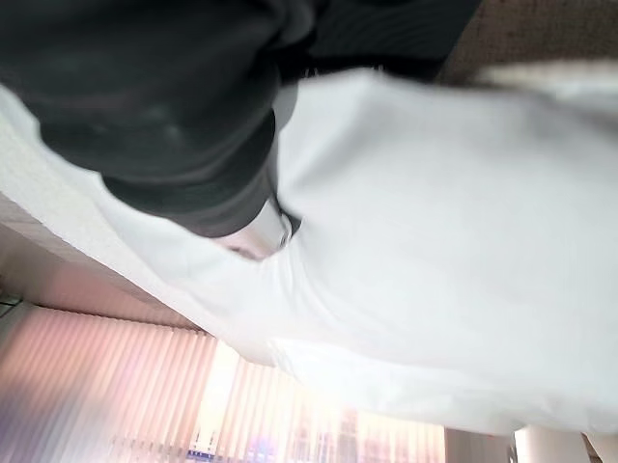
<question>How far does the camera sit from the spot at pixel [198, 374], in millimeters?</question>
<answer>1844mm</answer>
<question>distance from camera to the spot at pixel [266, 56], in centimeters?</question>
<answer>8cm</answer>
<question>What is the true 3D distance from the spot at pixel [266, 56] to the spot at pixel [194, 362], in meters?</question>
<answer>2.04m</answer>
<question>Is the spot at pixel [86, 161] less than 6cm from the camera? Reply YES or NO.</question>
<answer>NO</answer>
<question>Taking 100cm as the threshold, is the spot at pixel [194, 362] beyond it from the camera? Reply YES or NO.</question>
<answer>YES</answer>
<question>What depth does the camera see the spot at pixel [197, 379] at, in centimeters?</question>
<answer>183cm</answer>
